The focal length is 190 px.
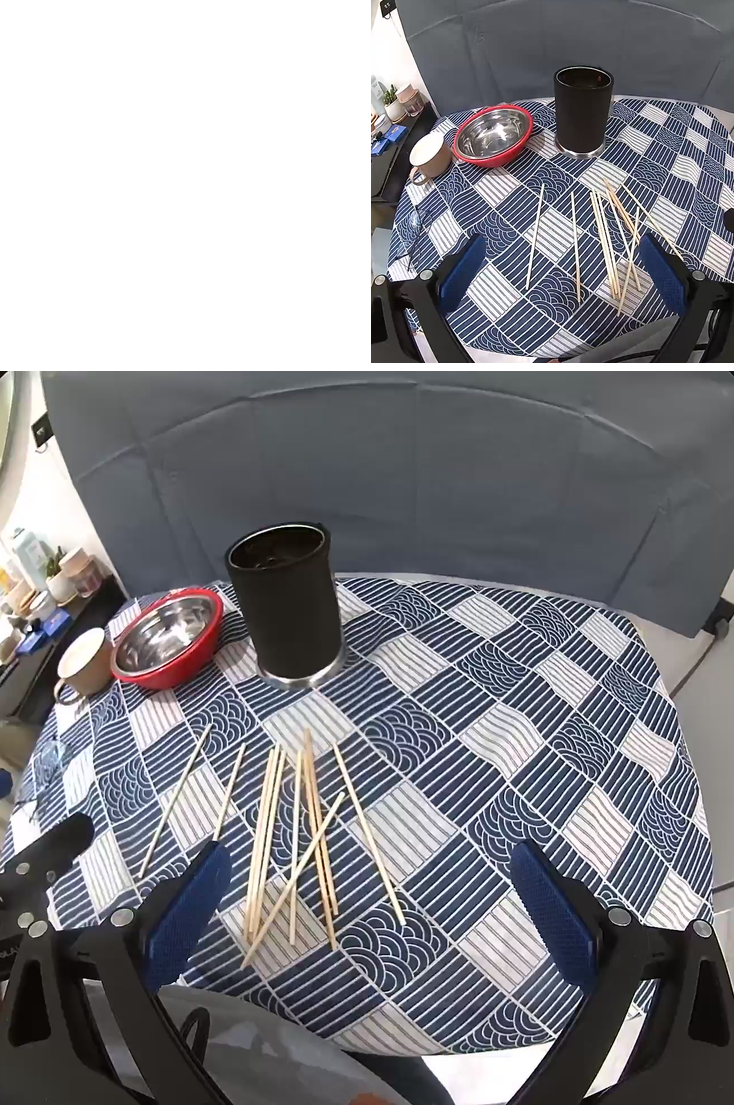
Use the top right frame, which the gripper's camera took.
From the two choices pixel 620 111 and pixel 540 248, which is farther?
pixel 620 111

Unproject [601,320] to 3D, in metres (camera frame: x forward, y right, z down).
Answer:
(0.223, 0.071, 0.210)

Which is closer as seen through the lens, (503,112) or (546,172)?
(546,172)

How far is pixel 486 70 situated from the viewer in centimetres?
43.4

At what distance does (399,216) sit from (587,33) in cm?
63.8

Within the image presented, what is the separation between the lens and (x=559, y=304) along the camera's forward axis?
0.244 meters

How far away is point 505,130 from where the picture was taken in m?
0.425

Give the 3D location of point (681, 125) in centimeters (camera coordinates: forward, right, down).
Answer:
(45.0, 38.4, -16.9)

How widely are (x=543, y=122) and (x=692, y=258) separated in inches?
18.04

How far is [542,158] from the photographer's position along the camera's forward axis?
397 mm

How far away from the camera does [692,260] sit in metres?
0.250

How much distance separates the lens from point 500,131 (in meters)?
0.426

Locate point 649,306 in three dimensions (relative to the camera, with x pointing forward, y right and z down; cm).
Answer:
(22.3, 15.2, 20.0)

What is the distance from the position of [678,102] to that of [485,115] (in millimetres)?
607

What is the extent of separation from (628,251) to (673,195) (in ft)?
0.525

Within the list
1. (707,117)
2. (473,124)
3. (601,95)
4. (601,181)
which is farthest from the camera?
(707,117)

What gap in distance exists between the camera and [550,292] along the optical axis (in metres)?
0.255

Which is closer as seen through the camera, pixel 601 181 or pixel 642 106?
pixel 601 181

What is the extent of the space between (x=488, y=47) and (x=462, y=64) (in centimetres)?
9.1

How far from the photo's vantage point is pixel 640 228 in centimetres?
30.2

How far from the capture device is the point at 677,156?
389 millimetres

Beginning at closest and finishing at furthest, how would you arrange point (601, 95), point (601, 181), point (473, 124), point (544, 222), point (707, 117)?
point (601, 95), point (544, 222), point (601, 181), point (473, 124), point (707, 117)

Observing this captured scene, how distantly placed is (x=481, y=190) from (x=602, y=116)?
277mm
